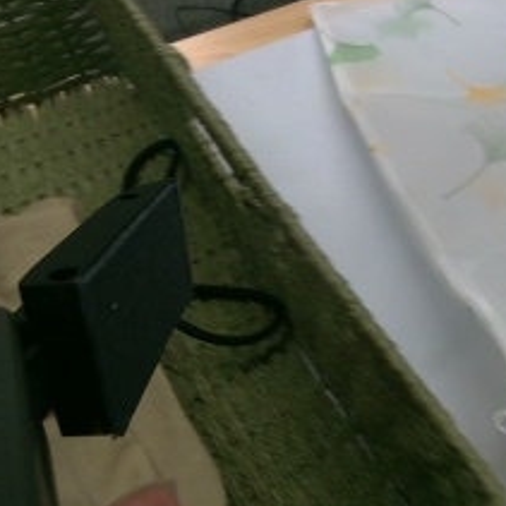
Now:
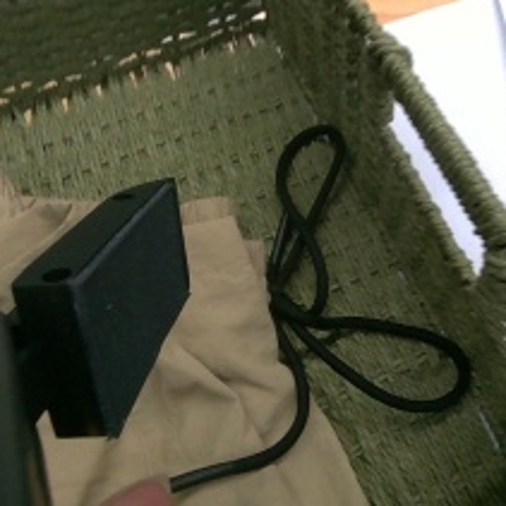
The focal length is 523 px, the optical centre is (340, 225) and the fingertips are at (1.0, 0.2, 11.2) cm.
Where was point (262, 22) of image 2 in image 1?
[114, 65]
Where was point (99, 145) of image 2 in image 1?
out of view
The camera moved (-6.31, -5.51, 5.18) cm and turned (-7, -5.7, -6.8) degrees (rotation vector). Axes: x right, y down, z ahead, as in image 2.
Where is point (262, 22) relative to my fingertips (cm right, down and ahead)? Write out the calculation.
Same point in image 1: (114, 65)
Lens distortion: small
Corrected for the turn = (114, 65) rotated by (7, 5.7, 6.8) degrees = (188, -24)
Shift in x = 188 - 262 = -74 px
Pixels from centre = 188 - 340 = -152 px
Depth = (focal length * move right - pixels from centre * move ahead) / shift = (523 * (-6.31) - (-152) * 5.18) / (-74) = (-3300.13 - (-787.36)) / (-74) = -2512.77 / (-74) = 34.0 cm
Right of the camera = (x - centre x) * depth / focal length = (262 - 340) * 34.0 / 523 = -5.1 cm
Down from the camera = (y - centre y) * depth / focal length = (22 - 225) * 34.0 / 523 = -13.2 cm
Offset = (right, down, depth) - fingertips = (-5.1, -13.2, 34.0) - (1.0, 0.2, 11.2) = (-6.1, -13.4, 22.8) cm
Between the fingers? no
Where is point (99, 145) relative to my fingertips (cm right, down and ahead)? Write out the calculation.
Same point in image 1: out of view, so can't triangulate
Depth by eye ≈ 29.5 cm
Right of the camera = (x - centre x) * depth / focal length = (99 - 340) * 29.5 / 523 = -13.6 cm
Down from the camera = (y - centre y) * depth / focal length = (145 - 225) * 29.5 / 523 = -4.5 cm
Offset = (right, down, depth) - fingertips = (-13.6, -4.5, 29.5) - (1.0, 0.2, 11.2) = (-14.6, -4.7, 18.3) cm
Between the fingers? no
